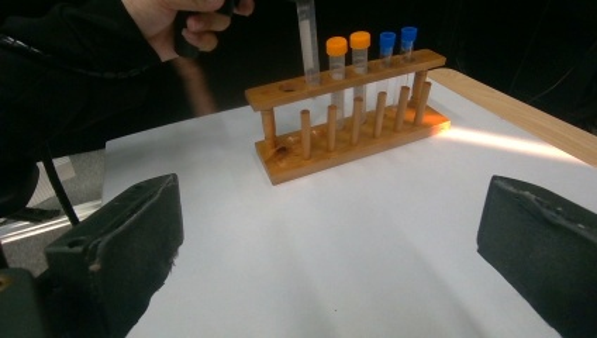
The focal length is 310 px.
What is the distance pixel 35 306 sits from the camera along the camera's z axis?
4.8 cm

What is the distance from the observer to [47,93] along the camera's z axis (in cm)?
27.9

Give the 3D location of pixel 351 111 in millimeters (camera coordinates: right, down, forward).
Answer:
(76, -81, 440)

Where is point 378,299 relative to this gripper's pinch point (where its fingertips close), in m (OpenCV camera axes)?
(0.052, 0.093, 0.121)

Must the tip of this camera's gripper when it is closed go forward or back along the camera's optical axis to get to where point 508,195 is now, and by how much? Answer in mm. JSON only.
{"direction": "back", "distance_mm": 35}

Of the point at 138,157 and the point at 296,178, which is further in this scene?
the point at 138,157

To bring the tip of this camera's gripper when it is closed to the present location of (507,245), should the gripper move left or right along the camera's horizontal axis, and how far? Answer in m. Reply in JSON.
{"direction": "right", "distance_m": 0.045}

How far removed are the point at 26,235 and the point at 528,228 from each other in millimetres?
1558

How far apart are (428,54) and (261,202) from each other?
0.884 feet

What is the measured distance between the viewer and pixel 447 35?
136.5 cm

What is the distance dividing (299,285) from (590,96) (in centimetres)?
158.0

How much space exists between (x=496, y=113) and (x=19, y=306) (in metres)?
0.539

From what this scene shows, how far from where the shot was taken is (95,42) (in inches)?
10.81

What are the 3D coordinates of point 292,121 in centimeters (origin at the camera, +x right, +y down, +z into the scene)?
(-0.8, -6.6, 43.1)

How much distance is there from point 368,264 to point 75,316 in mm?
228

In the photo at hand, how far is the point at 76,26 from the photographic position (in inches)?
10.41

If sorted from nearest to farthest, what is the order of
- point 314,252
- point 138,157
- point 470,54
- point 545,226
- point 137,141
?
point 545,226, point 314,252, point 138,157, point 137,141, point 470,54

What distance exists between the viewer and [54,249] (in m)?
0.056

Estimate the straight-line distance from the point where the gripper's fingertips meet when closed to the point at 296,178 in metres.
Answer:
0.229

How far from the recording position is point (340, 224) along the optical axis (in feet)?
0.951

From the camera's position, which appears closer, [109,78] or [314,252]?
[314,252]

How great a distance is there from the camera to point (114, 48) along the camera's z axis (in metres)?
0.283

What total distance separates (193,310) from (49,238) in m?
1.258

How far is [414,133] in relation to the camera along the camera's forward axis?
371 millimetres

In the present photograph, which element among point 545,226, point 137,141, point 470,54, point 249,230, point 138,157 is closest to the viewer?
point 545,226

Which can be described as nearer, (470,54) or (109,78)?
(109,78)

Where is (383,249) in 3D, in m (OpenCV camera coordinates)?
(0.074, 0.071, 0.266)
